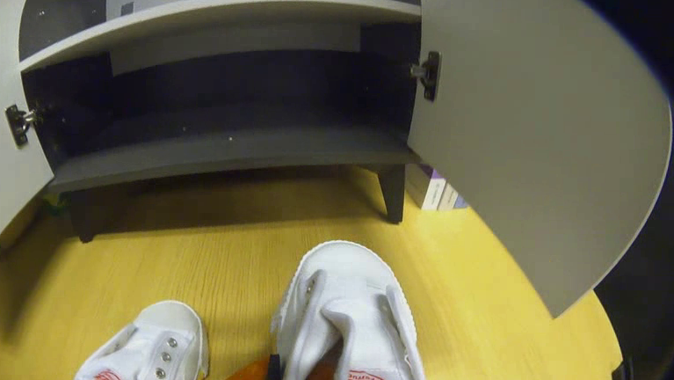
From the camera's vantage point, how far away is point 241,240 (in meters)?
0.35

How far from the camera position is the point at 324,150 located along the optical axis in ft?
1.03

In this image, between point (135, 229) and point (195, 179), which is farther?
point (195, 179)

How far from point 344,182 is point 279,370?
41.6 cm

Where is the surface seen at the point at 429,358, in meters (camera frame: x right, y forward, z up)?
(0.104, 0.226, -0.183)

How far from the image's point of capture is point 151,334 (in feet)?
0.54

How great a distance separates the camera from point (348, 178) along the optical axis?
0.52 meters

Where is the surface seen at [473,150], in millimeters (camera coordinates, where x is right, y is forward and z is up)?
(119, 222, 42)

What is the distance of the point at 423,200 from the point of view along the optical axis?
44.7 cm

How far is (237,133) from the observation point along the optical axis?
0.35 meters

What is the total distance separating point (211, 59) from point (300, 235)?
1.453ft

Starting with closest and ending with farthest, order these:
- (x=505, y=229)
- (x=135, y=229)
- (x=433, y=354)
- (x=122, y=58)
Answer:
(x=505, y=229) < (x=433, y=354) < (x=135, y=229) < (x=122, y=58)

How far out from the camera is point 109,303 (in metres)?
0.22

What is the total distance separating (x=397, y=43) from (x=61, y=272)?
1.981ft

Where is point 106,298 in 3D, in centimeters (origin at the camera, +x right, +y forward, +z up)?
(-27.3, 22.7, -13.9)

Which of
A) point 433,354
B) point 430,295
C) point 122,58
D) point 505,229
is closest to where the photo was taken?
point 505,229

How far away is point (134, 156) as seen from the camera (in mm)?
285

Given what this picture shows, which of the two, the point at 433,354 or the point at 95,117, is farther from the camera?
the point at 95,117

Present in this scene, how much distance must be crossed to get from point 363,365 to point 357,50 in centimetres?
62.1

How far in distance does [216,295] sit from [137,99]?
50.4 centimetres

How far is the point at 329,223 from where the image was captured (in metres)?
0.40

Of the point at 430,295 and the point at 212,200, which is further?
the point at 212,200

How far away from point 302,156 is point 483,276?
0.30 meters
